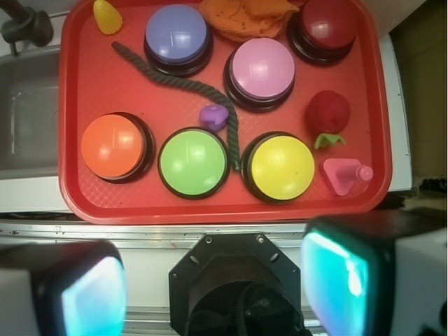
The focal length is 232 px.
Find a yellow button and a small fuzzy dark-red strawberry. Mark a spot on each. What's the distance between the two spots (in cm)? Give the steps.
Yellow button: pixel (282, 166), depth ≈ 24.8 cm
Small fuzzy dark-red strawberry: pixel (328, 111), depth ≈ 24.4 cm
Offset across the image ≈ 7.8 cm
Depth offset = 24.8 − 24.4 = 0.4 cm
Total distance = √(offset across the image² + depth offset²) = √(7.8² + 0.4²) = 7.8 cm
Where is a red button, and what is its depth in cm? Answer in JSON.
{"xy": [329, 25], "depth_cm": 25.3}
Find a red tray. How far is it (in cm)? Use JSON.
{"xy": [84, 90], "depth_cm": 29.1}
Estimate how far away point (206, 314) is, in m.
0.189
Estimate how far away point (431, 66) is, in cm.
24.0
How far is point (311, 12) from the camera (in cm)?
25.5
